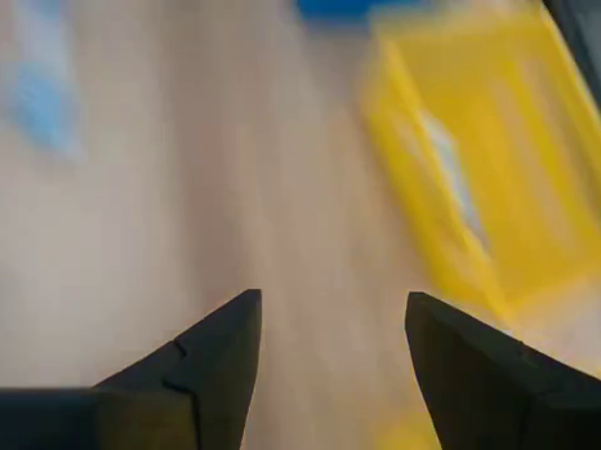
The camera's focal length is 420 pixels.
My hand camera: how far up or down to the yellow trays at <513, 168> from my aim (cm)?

0.2 cm up.

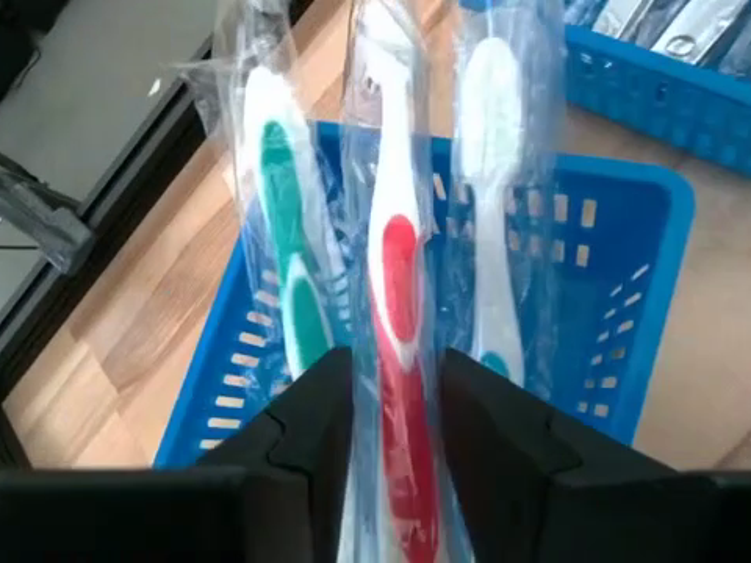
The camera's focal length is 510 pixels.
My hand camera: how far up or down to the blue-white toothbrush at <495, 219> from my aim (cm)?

3.2 cm up.

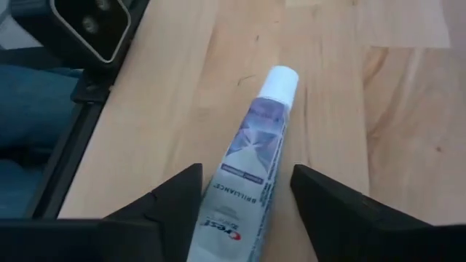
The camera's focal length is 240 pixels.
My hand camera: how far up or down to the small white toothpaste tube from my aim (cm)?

1.4 cm up.

